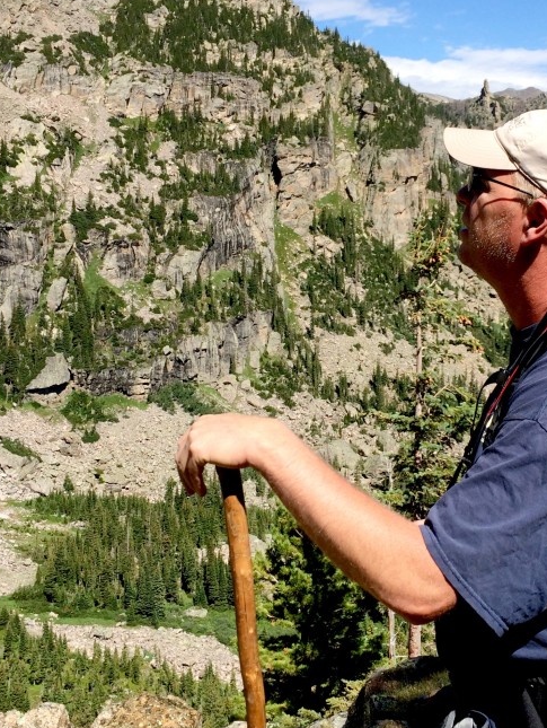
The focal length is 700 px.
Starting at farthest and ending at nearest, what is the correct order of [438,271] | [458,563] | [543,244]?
[438,271] > [543,244] > [458,563]

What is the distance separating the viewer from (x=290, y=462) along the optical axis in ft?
6.83

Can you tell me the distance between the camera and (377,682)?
9261 millimetres

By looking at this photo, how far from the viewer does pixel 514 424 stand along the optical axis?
6.51 ft

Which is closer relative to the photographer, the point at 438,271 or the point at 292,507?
the point at 292,507

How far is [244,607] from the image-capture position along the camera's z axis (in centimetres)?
257

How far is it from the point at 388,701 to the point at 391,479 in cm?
1076

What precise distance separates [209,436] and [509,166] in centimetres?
138

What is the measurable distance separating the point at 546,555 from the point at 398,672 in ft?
27.3

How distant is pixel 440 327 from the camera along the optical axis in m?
17.5

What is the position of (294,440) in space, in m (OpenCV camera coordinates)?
(0.06, 0.22, 2.04)

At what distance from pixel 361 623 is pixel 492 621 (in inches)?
1049

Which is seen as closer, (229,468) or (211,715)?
(229,468)

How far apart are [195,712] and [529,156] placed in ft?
22.6

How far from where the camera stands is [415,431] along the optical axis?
18.2 meters

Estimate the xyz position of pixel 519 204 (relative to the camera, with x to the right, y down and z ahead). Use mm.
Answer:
(862, -557, 2362)

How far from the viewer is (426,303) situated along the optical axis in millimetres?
16851

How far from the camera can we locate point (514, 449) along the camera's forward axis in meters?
1.93

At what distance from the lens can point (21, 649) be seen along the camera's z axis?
73.5 meters

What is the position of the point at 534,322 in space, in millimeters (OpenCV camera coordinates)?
(974, -156, 2527)

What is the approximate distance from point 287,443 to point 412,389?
53.0 feet

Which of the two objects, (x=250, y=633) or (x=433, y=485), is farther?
(x=433, y=485)

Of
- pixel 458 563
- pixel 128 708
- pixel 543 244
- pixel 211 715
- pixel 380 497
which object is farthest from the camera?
pixel 211 715
